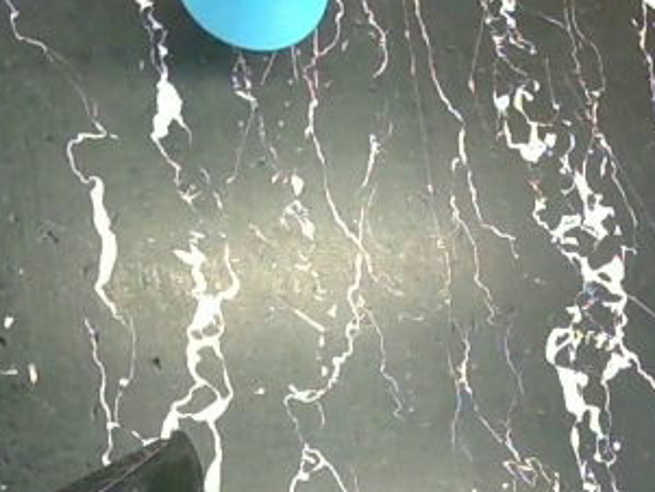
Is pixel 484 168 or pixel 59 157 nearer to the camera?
pixel 59 157

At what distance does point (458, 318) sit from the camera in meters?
0.438

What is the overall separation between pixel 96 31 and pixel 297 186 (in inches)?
4.39

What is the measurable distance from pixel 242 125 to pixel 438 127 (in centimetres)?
10.1

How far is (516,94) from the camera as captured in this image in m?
0.469

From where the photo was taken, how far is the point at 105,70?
415 mm

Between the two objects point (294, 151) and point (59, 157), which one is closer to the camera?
point (59, 157)

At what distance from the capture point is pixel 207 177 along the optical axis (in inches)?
16.48

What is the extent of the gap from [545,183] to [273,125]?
0.150 metres

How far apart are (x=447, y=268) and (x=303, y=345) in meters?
0.085

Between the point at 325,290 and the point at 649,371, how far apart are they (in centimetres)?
19.2

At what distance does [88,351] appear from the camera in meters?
0.392

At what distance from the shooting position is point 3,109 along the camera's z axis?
0.402 m

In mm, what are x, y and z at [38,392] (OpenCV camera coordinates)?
(-123, 64, 384)

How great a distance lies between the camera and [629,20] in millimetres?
496

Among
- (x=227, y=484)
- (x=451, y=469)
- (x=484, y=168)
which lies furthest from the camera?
(x=484, y=168)

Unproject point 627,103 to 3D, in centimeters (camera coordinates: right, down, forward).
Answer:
(17.3, -8.3, 48.6)

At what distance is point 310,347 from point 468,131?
143 mm

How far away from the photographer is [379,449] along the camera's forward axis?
41.6cm

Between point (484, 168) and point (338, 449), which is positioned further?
point (484, 168)

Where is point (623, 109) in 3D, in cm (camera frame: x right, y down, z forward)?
(17.0, -7.9, 48.5)

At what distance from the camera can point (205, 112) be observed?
424 millimetres

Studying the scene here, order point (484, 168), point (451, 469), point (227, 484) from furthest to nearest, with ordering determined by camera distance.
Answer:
point (484, 168) > point (451, 469) > point (227, 484)
